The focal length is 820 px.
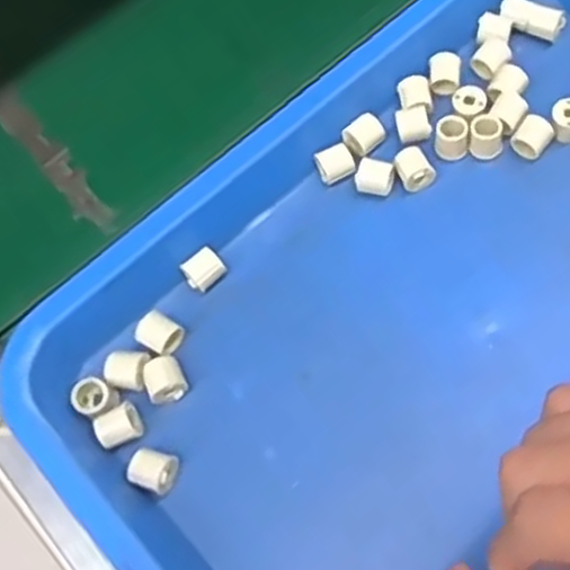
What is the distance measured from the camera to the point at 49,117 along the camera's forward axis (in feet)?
1.807

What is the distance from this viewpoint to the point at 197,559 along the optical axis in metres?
0.426

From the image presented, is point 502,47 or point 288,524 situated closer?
point 288,524

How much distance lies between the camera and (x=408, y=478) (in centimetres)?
43.1

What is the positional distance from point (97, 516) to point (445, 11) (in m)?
0.352

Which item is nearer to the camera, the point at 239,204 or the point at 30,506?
the point at 30,506

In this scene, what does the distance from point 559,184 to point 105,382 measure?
0.916ft

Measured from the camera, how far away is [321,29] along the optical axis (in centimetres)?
56.9

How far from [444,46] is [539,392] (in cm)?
22.4

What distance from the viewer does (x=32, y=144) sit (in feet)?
1.818

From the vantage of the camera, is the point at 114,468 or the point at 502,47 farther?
the point at 502,47

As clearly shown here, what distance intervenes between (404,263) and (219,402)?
12.9 cm

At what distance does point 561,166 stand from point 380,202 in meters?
0.110

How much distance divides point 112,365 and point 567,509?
0.953 ft

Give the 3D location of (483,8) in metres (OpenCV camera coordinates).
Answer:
(0.125, -0.175, 0.502)

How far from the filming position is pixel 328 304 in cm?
47.0

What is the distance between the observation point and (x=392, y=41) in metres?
0.511

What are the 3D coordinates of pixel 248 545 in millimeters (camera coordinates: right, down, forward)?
(-17, 133, 428)

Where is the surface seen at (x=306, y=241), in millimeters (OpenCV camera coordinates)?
(14, -25, 482)

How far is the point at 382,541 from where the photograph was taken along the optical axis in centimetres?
42.0

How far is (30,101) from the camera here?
0.561 metres
